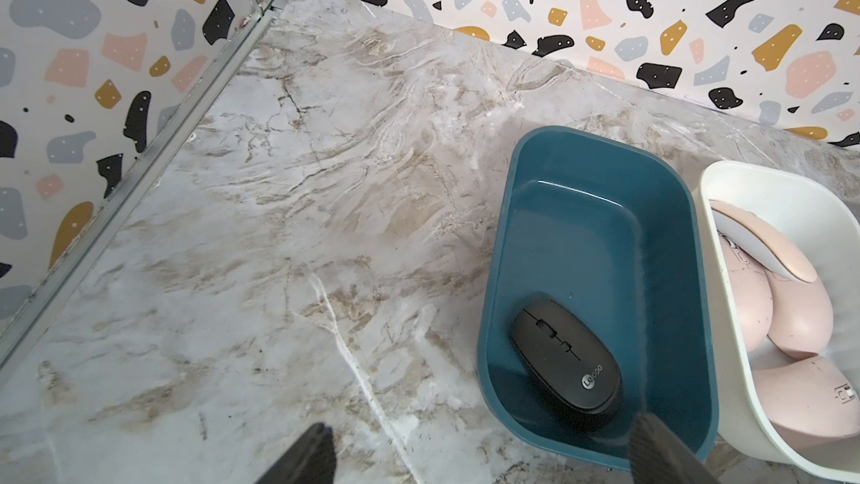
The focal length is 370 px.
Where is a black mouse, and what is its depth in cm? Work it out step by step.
Position in the image: (571, 363)
Opposite edges: (539, 386), (599, 339)
Size in pixels = √((599 − 539)² + (386 − 339)²) = 76 px
Actual size ≈ 5.8 cm
Depth = focal length × actual size ÷ size in pixels = 370 × 5.8 ÷ 76 = 28.2 cm
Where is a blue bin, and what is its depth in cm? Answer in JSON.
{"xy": [597, 235], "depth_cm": 35.9}
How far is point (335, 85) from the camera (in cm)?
39.2
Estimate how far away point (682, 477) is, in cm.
7.1
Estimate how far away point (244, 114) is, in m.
0.357
